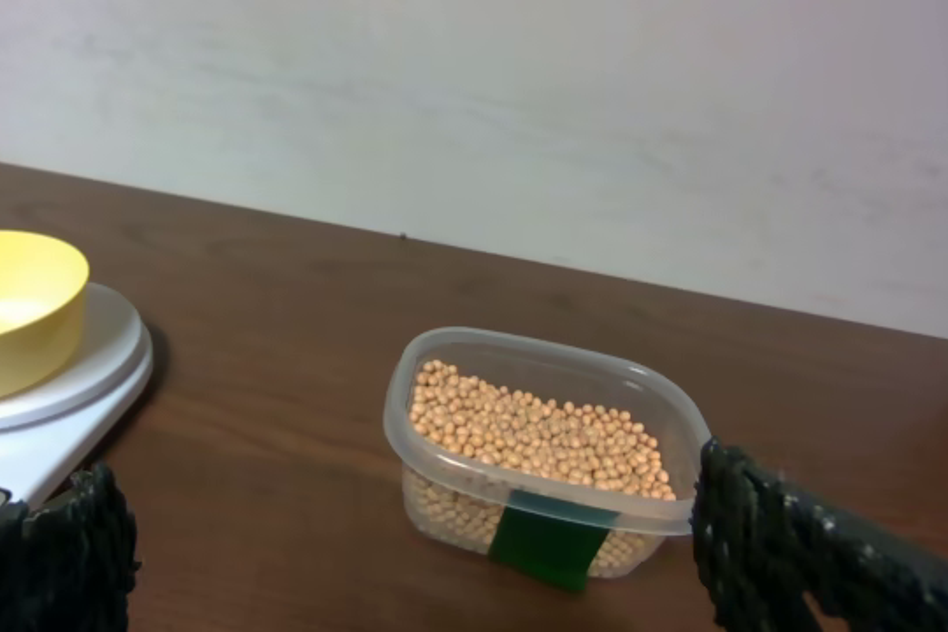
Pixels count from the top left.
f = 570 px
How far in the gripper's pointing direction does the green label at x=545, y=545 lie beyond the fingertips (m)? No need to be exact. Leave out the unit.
0.12
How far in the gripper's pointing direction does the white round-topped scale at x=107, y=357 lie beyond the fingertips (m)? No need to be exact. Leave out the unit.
0.21
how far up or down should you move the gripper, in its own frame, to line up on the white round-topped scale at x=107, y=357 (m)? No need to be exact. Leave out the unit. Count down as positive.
0.09
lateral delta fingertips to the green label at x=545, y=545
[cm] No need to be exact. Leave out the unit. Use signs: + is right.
7
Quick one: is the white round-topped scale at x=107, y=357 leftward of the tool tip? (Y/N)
Y.
